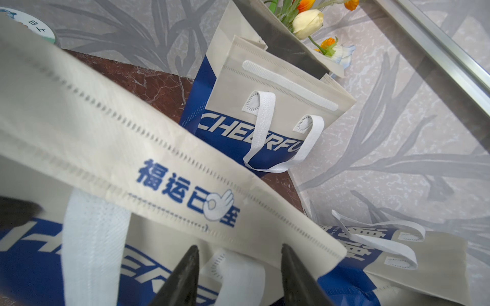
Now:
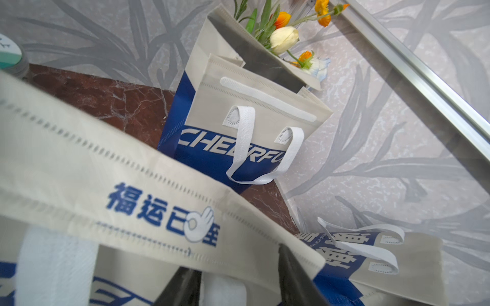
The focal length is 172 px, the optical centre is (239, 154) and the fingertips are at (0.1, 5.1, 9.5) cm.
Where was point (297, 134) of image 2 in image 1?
[317, 123]
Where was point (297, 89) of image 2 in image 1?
[320, 75]
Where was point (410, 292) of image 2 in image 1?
[429, 288]
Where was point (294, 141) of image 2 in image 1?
[314, 130]
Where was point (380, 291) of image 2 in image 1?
[396, 284]
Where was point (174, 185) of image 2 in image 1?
[198, 166]
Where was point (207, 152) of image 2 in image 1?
[225, 137]
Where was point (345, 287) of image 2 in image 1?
[359, 277]
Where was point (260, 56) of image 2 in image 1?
[283, 40]
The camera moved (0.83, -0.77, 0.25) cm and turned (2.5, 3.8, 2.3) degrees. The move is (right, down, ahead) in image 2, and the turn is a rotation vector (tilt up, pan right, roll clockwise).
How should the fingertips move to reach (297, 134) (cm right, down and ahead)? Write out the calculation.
Match in image 1: (317, 123)
Lens distortion: small
With the camera's turn undone = (317, 123) rotated by (-2.5, -3.8, -2.3) degrees = (302, 129)
Disparity in x = 302 - 297 = 5 px, too small to triangulate
Depth by eye ~ 24.1 cm
Right of the camera ~ 8.2 cm
Down from the camera ~ -2.6 cm
From the fingertips = (right, down, depth) - fingertips = (8.2, -2.6, 24.1) - (0.1, 5.1, 9.5) = (8.1, -7.7, 14.6) cm
If I closed now, would that point be between the fingertips? no
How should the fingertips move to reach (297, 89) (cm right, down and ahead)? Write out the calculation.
Match in image 1: (320, 75)
Lens distortion: small
With the camera's turn undone = (320, 75) rotated by (-2.5, -3.8, -2.3) degrees = (302, 83)
Disparity in y = 83 - 89 = -6 px, too small to triangulate
Depth by eye ~ 25.6 cm
Right of the camera ~ 8.7 cm
Down from the camera ~ -9.0 cm
From the fingertips = (right, down, depth) - fingertips = (8.7, -9.0, 25.6) - (0.1, 5.1, 9.5) = (8.6, -14.1, 16.1) cm
If I closed now, would that point be between the fingertips? no
